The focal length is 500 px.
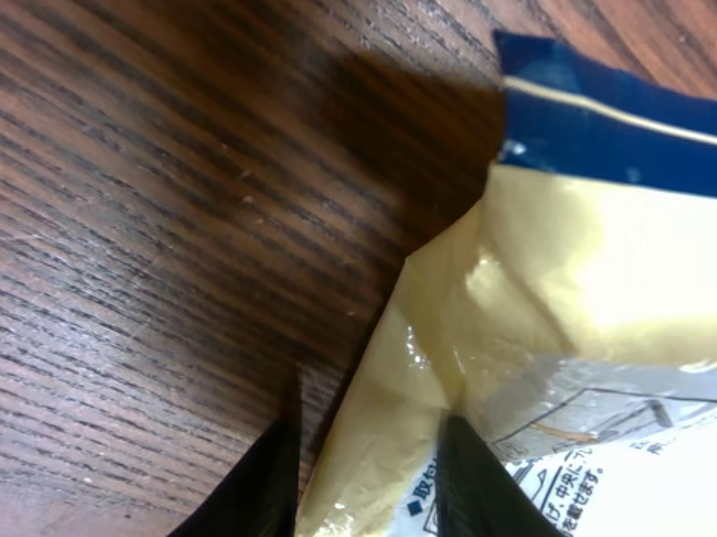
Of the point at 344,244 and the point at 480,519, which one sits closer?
the point at 480,519

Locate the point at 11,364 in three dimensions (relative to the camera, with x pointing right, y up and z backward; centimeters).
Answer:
(-5.9, -1.6, -8.3)

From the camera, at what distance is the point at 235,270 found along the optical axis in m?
0.08

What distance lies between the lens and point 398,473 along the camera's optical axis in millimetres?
95

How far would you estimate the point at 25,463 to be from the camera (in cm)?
9.1

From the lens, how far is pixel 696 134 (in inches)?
3.15

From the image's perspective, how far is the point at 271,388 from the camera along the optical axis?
93 millimetres

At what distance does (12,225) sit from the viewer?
0.243 ft

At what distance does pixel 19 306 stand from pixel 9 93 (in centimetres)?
3.3

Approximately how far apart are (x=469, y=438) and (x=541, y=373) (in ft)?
0.06

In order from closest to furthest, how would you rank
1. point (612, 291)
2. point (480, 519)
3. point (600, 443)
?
point (480, 519) < point (612, 291) < point (600, 443)

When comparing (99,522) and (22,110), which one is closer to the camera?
(22,110)

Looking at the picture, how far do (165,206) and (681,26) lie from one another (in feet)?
0.28

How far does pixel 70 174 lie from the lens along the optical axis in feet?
0.24

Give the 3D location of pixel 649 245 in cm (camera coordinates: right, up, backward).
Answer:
(4.8, 0.4, -8.1)

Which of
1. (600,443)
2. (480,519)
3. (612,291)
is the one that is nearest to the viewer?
(480,519)

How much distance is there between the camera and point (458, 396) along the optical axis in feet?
0.29

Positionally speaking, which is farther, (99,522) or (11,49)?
(99,522)

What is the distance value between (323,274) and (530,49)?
4.8cm

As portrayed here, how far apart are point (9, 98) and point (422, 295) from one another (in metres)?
0.07

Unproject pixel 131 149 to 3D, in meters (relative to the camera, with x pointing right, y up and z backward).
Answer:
(-0.033, 0.017, -0.072)

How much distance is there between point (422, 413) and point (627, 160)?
0.178 feet

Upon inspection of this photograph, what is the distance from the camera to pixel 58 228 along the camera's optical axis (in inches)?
2.96
